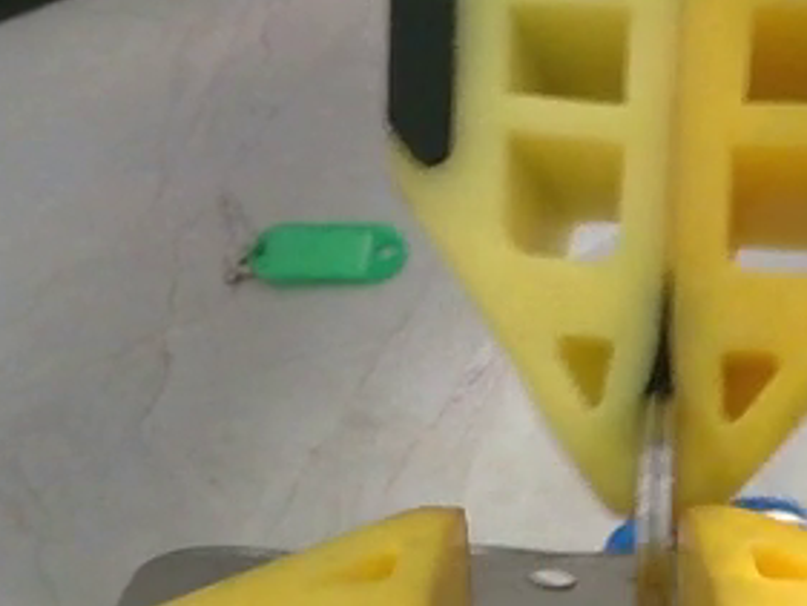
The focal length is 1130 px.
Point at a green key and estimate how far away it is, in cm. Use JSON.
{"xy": [297, 254], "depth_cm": 34.8}
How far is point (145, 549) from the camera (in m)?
0.29
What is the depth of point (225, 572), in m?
0.29
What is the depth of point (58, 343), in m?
0.33
